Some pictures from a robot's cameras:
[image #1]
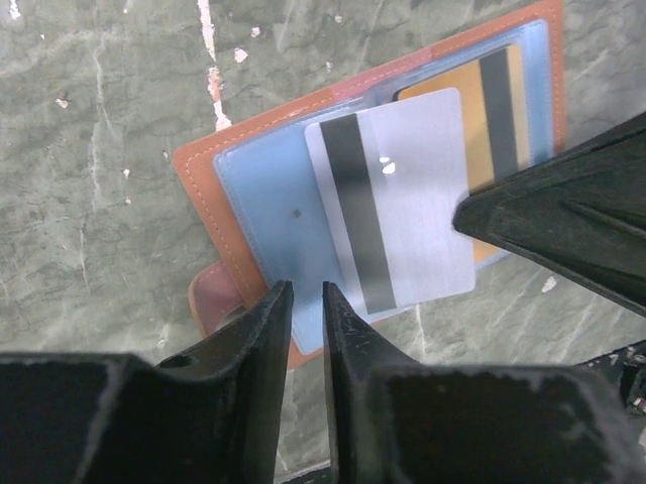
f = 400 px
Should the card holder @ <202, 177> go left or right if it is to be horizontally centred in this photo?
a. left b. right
b
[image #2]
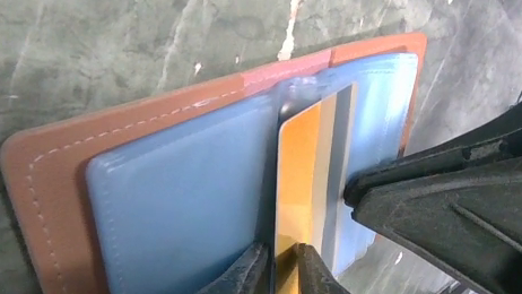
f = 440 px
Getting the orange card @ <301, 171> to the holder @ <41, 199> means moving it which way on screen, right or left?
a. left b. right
a
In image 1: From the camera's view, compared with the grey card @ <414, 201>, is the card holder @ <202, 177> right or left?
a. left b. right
a
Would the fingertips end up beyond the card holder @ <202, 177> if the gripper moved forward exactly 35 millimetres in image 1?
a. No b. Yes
b
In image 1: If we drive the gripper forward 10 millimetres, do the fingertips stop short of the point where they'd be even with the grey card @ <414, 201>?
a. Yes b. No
a
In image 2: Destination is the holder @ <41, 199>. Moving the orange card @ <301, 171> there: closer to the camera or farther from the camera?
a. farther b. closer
b
